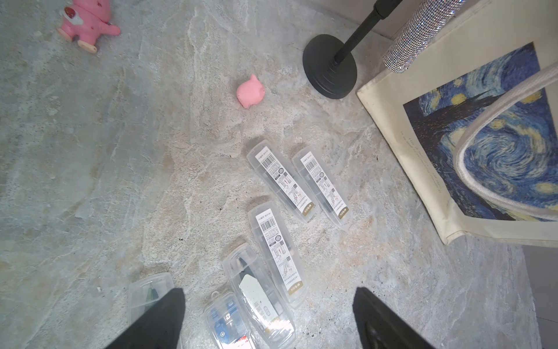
### distance from point x=239, y=251 to point x=297, y=42 (centimetres)? Digits only.
34.6

### distance from point x=190, y=256 to point x=314, y=307 (centimetres)? Digits only.
18.9

### distance from point x=44, y=159 to point x=276, y=89 (centimetres)? Digits only.
29.6

### What distance separates point x=190, y=256 from the camera (centimetres)? Digits only.
23.8

### Point x=491, y=65 is how far from the camera (centimetres)? Digits only.
23.1

### point x=314, y=307 vs point x=297, y=42, which is further away
point x=297, y=42

### i need the depth for point x=44, y=159
(in centimetres) Digits only.
20.3

